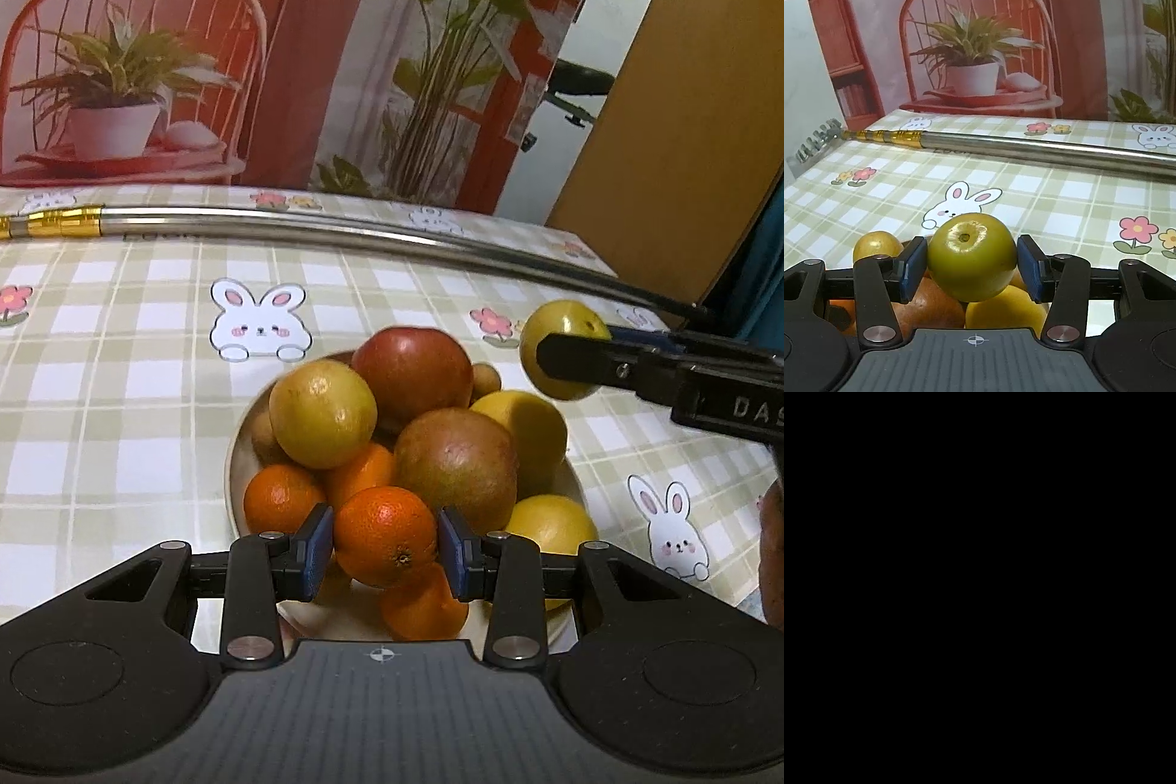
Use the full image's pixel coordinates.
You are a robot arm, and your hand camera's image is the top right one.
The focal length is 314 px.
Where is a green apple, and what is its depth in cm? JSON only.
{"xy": [972, 255], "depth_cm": 12.0}
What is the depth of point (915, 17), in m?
0.74
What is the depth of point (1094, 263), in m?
0.27
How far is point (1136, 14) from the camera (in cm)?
54.8
